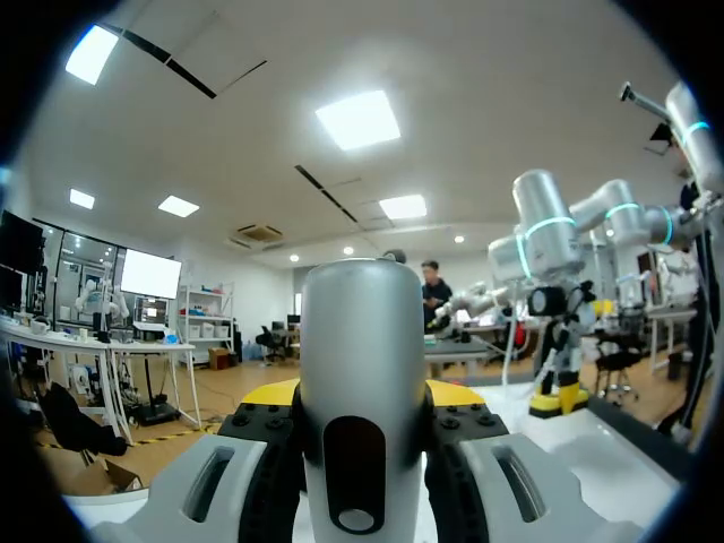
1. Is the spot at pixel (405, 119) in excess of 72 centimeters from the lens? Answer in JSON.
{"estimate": true}
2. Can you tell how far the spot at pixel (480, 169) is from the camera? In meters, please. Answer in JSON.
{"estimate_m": 2.422}
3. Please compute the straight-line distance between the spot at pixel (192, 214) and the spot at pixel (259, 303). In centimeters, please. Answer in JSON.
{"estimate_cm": 273.5}
